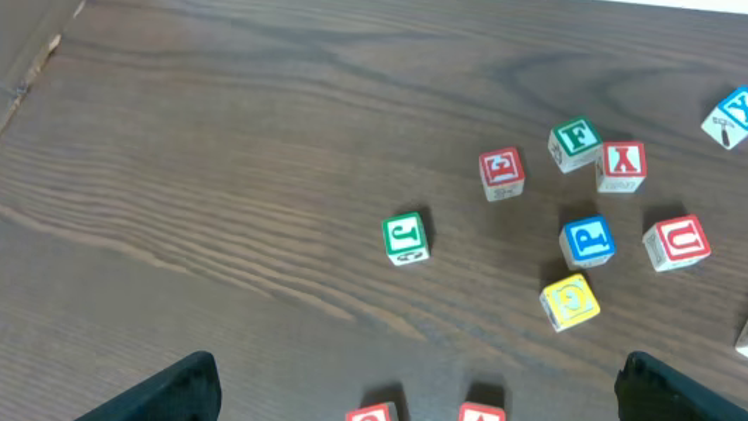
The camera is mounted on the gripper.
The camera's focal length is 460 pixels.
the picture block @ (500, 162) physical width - 0.03 metres
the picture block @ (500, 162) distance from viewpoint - 0.36 metres
